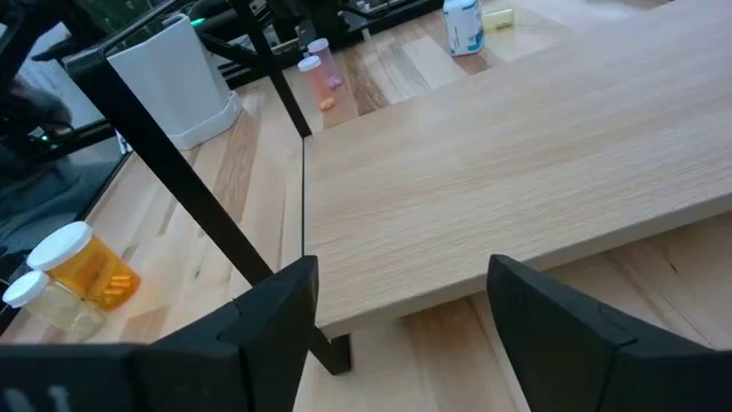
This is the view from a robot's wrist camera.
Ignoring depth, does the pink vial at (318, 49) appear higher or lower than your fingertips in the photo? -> Higher.
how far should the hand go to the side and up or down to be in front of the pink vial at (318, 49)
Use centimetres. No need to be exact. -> Left 7 cm, up 8 cm.
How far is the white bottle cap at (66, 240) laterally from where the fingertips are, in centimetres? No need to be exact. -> Left 24 cm.
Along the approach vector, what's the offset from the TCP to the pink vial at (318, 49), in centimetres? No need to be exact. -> 39 cm.
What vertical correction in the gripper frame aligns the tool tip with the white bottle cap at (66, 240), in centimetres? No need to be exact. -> Down 7 cm.
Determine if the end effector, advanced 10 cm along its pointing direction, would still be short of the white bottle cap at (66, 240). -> Yes.
